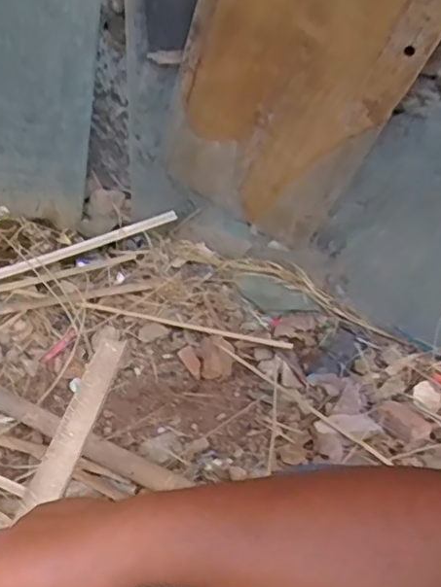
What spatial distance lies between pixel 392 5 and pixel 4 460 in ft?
3.078

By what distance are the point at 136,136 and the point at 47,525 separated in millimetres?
1160

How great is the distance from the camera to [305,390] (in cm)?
108.7

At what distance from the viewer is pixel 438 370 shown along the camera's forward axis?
42.60 inches

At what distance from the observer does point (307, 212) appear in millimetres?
1233

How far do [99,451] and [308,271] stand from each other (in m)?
0.583

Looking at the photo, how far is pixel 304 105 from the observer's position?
3.803 feet

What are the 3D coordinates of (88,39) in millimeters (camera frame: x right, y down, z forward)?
(-272, -487, 1237)

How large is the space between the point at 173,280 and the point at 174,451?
0.417 m

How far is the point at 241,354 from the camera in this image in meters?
1.151

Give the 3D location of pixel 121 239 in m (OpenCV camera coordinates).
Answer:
(-0.221, -0.108, 1.292)

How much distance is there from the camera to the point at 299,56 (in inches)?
43.77

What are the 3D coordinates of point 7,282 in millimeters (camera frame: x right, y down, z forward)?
(-469, -21, 1251)

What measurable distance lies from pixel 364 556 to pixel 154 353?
0.857 m

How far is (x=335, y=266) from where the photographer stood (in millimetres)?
1228

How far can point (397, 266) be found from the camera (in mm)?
1157

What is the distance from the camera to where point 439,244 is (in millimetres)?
1146

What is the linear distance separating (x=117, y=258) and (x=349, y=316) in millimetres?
495
